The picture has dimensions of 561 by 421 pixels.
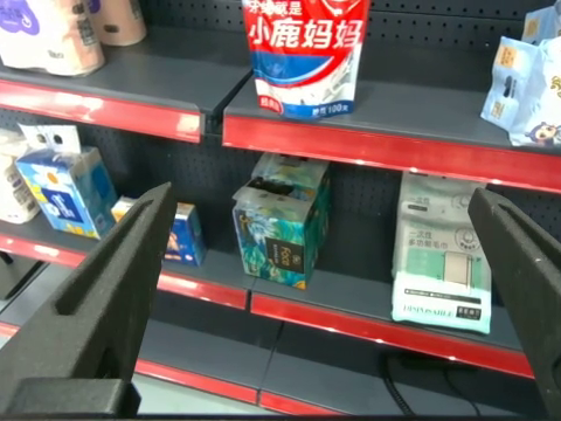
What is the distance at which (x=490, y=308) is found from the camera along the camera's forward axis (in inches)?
26.52

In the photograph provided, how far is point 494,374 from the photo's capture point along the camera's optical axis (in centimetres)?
97.2

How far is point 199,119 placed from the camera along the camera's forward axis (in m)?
0.506

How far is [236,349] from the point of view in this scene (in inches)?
40.13

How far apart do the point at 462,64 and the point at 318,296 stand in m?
0.470

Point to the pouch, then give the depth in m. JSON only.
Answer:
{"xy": [306, 59], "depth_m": 0.449}

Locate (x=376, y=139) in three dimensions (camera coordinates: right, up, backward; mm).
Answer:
(117, 85, -463)

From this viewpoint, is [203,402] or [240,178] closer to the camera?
[240,178]

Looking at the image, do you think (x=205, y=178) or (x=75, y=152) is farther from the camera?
(x=205, y=178)

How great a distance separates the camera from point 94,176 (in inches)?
31.38

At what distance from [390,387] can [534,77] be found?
0.803m

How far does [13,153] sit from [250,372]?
0.728 metres

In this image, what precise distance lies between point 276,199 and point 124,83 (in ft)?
0.940

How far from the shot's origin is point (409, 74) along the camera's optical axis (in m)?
0.578

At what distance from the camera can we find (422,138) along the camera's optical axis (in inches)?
17.74

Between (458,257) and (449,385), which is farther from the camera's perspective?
(449,385)

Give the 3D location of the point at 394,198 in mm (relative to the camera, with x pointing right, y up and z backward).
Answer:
(256, 27, -854)

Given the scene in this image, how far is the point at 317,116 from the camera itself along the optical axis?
479 mm
